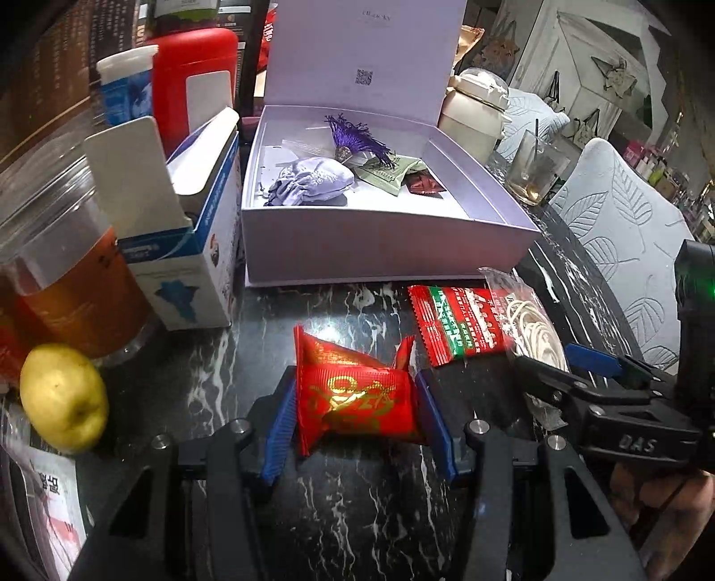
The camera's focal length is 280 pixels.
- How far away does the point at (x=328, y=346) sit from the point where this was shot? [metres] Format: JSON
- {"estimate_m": 0.11}
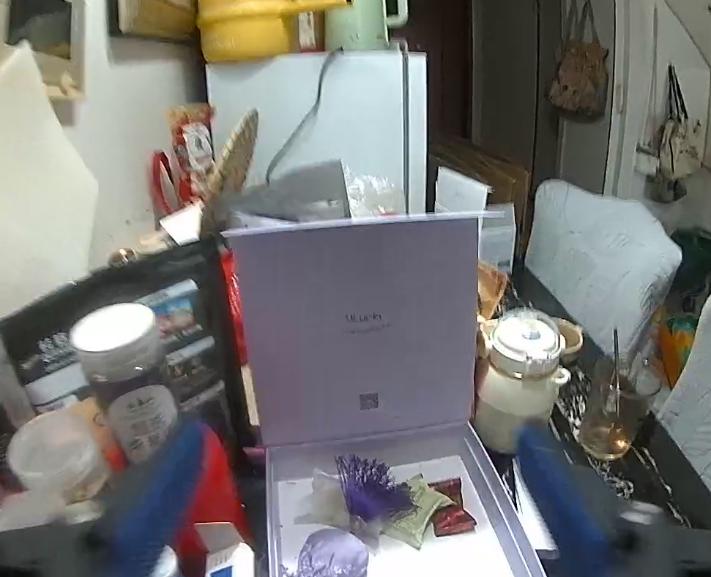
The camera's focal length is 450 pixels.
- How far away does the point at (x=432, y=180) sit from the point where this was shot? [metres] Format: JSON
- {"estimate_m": 1.23}
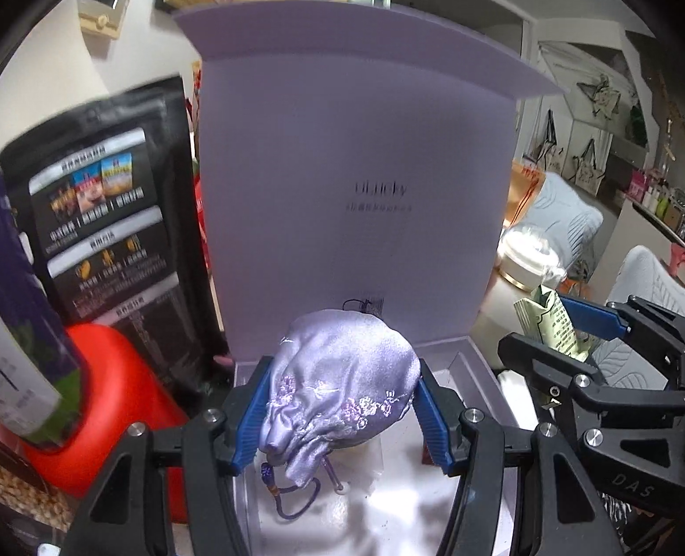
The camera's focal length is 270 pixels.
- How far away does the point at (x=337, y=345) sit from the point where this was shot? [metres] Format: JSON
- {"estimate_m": 0.10}
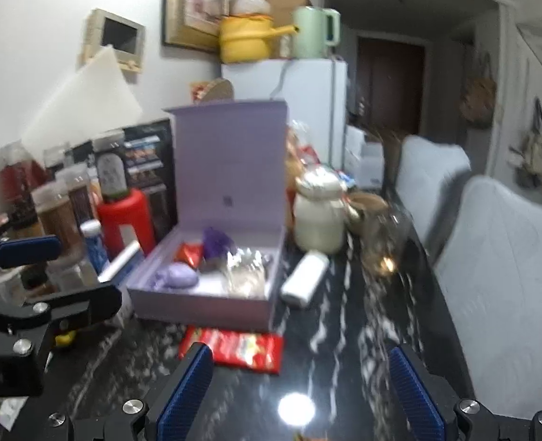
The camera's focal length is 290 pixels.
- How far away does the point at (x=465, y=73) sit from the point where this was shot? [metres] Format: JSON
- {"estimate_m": 2.28}
